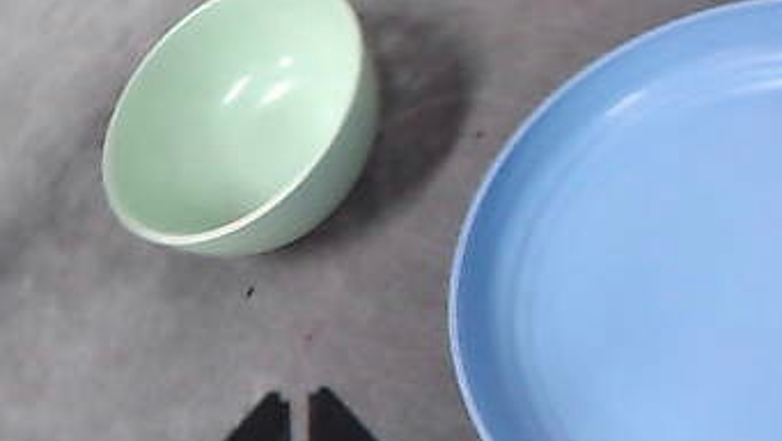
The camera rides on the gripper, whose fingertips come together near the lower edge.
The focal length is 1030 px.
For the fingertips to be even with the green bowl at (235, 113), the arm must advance 0.38 m.
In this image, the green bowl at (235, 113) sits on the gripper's left.
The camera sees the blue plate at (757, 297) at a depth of 0.33 m.
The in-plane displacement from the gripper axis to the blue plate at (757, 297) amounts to 0.15 m right and 0.08 m down.
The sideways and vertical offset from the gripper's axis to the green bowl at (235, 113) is 0.03 m left and 0.08 m down.
